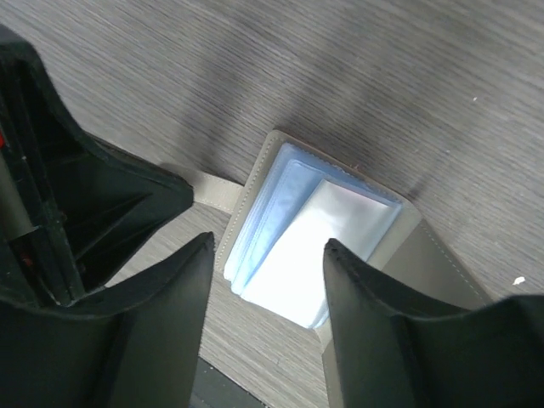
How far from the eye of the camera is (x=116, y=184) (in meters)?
0.140

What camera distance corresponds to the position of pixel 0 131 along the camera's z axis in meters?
0.080

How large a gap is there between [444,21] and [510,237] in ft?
0.354

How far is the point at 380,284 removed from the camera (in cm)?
9.0

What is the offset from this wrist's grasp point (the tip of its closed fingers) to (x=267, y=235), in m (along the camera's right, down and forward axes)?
(0.000, -0.002, 0.026)

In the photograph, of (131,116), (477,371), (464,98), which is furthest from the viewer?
(131,116)

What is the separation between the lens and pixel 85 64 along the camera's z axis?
21.3cm

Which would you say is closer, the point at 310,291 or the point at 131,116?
the point at 310,291

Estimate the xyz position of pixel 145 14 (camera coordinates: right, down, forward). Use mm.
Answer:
(-73, -109, 189)

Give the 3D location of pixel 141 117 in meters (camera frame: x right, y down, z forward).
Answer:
(-0.084, -0.055, 0.212)

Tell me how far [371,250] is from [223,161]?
10.0cm

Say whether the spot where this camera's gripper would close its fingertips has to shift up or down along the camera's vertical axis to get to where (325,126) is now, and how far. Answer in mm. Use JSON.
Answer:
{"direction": "up", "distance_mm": 59}

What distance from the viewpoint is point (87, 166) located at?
0.405 ft

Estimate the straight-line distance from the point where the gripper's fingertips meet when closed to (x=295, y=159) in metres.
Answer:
0.042

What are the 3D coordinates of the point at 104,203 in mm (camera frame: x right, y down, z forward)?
(-72, 0, 140)

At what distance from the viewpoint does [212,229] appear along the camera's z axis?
222 mm

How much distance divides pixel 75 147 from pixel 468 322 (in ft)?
0.396

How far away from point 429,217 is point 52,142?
170mm

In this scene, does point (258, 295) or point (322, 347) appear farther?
point (322, 347)

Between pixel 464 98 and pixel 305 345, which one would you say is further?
pixel 305 345

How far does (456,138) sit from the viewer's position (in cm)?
15.9

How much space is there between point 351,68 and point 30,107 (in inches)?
5.31

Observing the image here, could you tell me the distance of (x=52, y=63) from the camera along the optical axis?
0.221 metres

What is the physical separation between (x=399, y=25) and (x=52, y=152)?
0.153 meters

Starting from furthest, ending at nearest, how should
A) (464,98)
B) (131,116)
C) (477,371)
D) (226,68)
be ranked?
1. (131,116)
2. (226,68)
3. (464,98)
4. (477,371)

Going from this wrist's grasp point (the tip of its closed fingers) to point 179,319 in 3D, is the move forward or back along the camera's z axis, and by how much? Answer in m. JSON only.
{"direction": "back", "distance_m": 0.053}

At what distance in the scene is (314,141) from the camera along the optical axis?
7.15 inches
